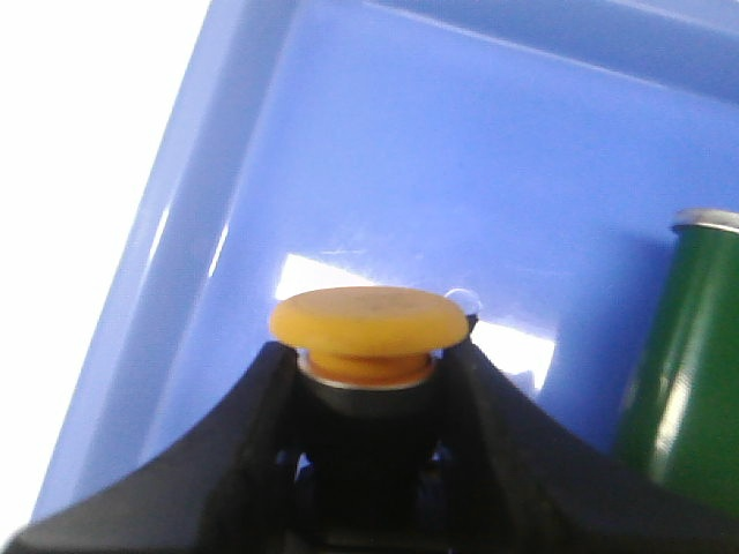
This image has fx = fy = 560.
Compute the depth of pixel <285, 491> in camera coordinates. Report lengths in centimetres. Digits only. 10.5
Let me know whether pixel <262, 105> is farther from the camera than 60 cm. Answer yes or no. No
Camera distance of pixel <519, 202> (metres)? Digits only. 0.236
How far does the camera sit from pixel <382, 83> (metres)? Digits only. 0.246
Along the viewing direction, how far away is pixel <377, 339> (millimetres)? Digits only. 103
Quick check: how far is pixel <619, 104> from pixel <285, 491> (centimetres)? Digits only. 20.5
